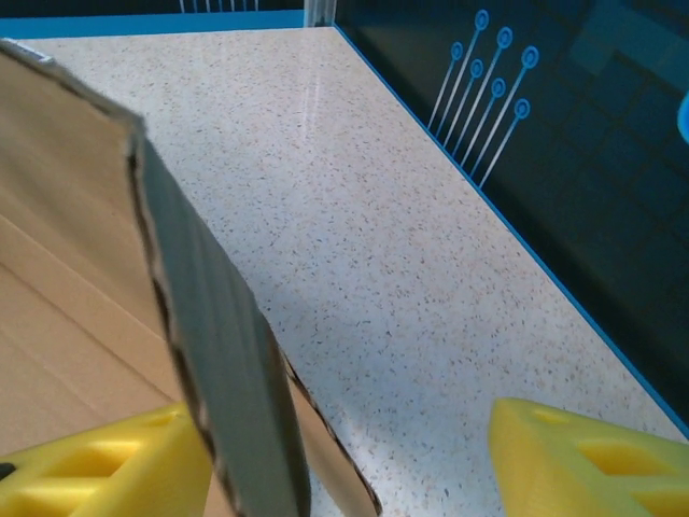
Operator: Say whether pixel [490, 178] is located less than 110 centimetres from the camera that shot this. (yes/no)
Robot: Yes.
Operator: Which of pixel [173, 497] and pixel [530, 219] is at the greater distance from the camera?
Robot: Pixel [530, 219].
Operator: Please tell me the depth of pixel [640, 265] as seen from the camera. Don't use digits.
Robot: Thirty-two centimetres.
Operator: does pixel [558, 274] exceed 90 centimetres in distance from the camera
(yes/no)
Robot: No.
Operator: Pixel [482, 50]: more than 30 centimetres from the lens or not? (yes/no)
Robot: Yes.
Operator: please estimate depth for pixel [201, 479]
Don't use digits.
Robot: Eight centimetres.
